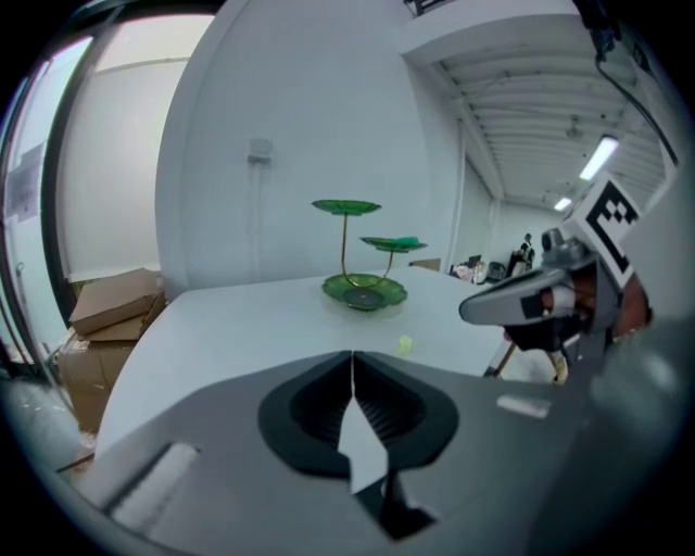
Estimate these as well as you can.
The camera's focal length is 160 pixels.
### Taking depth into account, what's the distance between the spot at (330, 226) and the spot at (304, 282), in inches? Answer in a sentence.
That's roughly 12.3 inches.

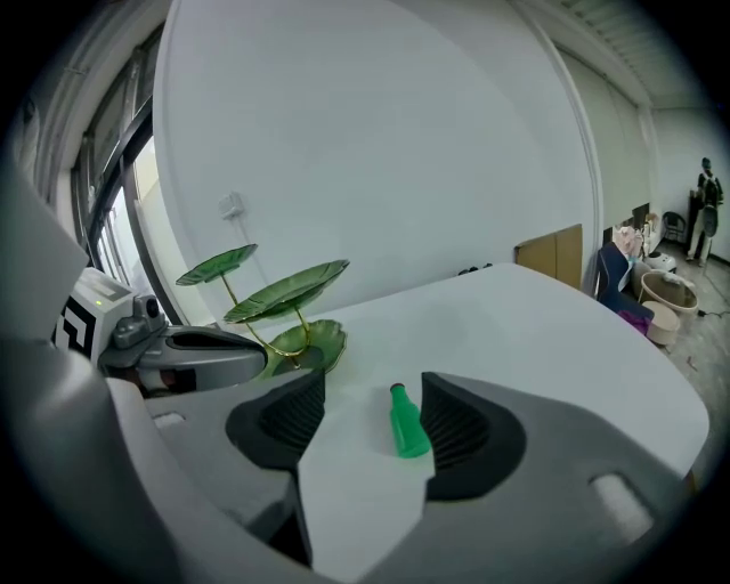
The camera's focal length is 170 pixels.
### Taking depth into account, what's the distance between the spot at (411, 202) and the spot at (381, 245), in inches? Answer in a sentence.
That's roughly 7.3 inches.

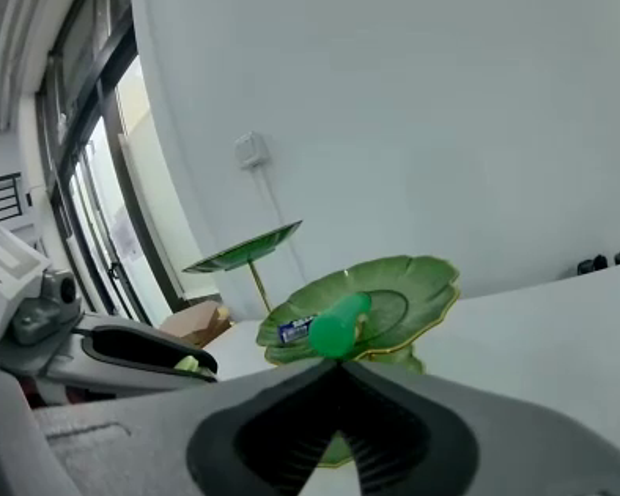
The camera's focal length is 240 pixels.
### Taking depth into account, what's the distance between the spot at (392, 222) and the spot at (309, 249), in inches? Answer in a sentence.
That's roughly 9.9 inches.

